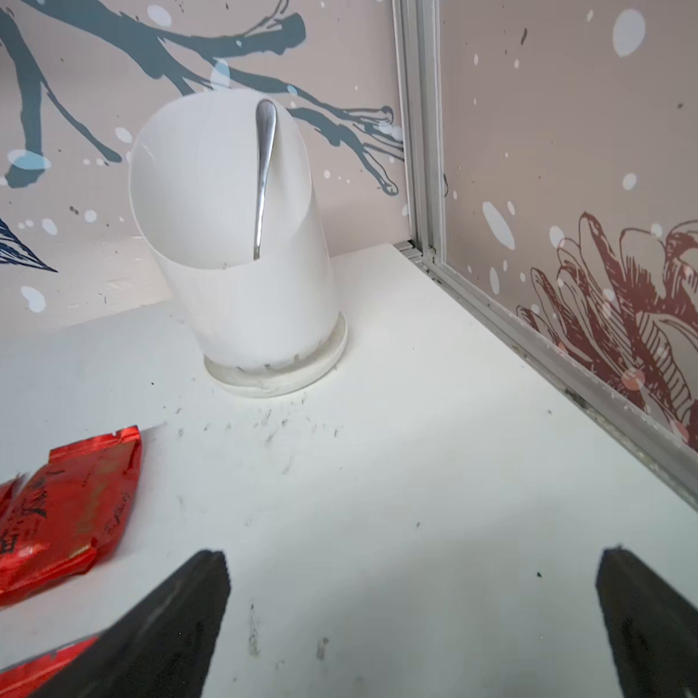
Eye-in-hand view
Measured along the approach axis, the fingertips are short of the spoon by 252 millimetres.
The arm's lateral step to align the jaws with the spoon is 105 millimetres left.
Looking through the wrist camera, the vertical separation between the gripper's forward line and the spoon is 93 millimetres up.
